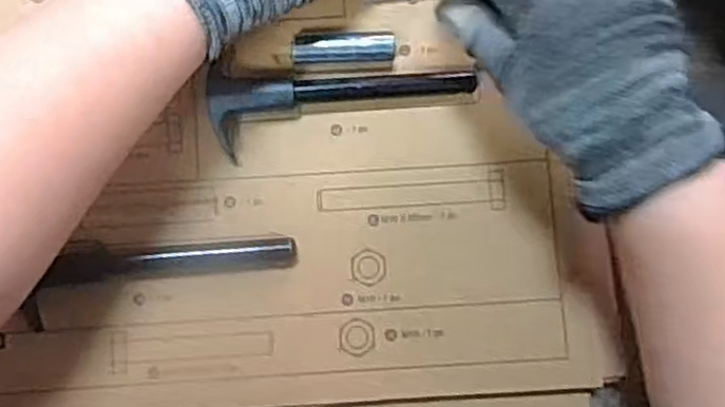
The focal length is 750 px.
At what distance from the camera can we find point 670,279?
0.993ft

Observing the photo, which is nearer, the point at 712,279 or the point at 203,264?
the point at 712,279

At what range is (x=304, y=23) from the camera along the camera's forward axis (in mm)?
374

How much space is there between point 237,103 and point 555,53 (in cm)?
14.9

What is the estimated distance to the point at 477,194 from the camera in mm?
371

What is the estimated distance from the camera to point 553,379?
0.36 meters

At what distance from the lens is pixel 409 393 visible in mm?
364

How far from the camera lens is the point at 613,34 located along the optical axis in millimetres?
276

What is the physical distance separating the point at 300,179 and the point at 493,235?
98 millimetres

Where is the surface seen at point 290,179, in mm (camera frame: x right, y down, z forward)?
(-36, -12, 366)

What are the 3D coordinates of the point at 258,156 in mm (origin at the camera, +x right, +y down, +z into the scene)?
(-52, -23, 366)

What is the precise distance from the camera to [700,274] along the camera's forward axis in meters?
0.29

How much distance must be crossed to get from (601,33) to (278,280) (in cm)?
18.2

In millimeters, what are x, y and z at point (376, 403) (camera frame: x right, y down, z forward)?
(6, 96, 363)

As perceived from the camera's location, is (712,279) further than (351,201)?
No

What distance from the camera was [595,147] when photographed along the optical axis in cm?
28.7

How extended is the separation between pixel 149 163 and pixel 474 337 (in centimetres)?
17.9

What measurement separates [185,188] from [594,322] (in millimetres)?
207

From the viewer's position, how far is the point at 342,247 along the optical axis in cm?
36.3

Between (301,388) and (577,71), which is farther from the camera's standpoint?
(301,388)

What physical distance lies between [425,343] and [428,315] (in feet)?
0.04
